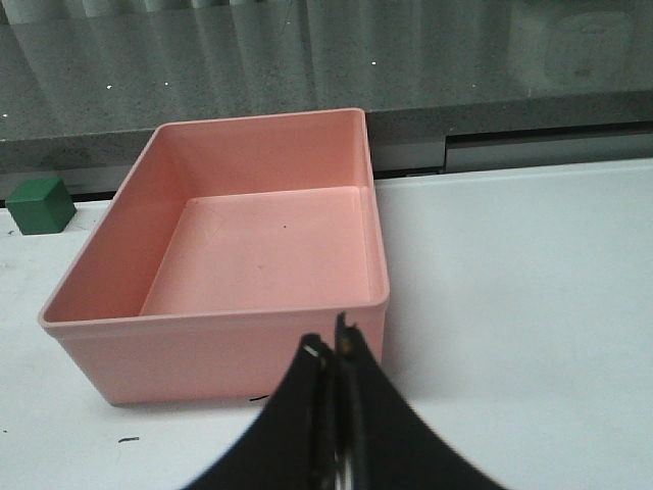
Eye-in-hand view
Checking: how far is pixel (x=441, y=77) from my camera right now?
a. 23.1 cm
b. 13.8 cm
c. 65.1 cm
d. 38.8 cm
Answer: c. 65.1 cm
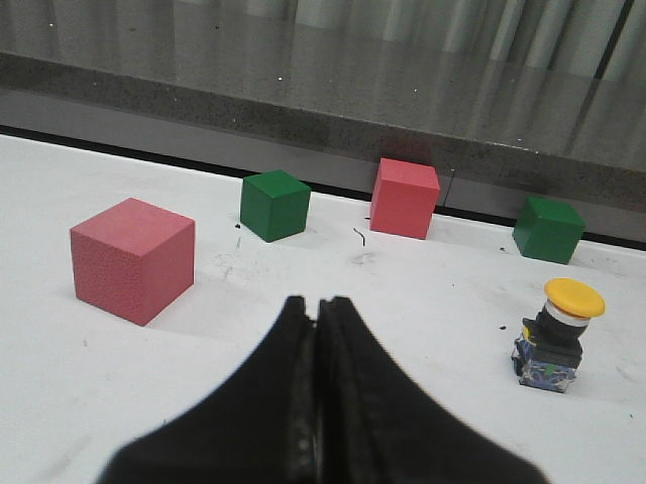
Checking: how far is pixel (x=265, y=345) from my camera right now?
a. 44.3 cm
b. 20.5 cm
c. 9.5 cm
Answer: c. 9.5 cm
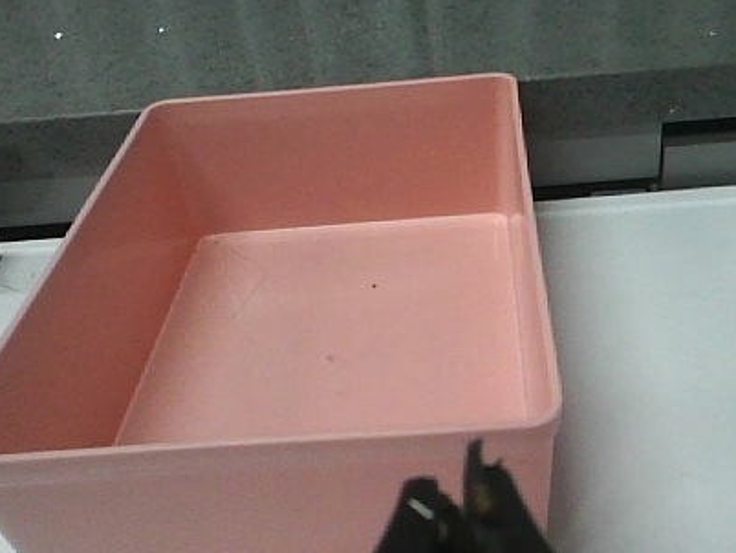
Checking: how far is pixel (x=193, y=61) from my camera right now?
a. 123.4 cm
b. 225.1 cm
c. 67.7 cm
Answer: c. 67.7 cm
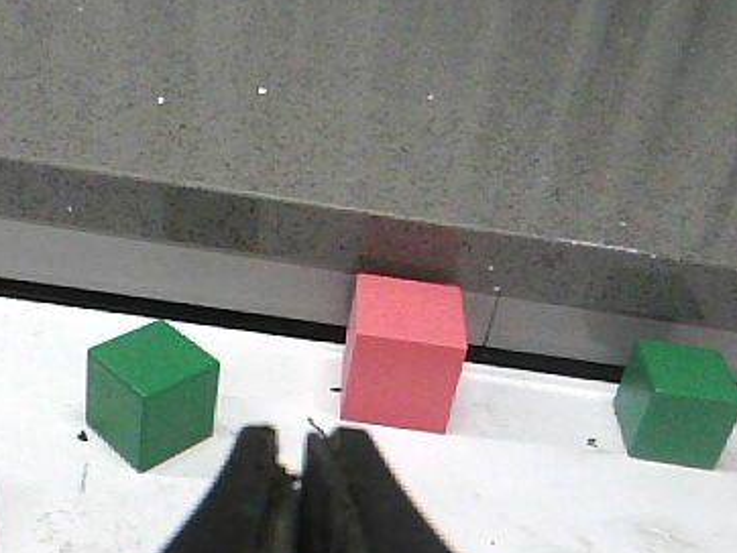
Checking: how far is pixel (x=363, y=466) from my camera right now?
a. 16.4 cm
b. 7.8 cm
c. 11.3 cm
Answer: c. 11.3 cm
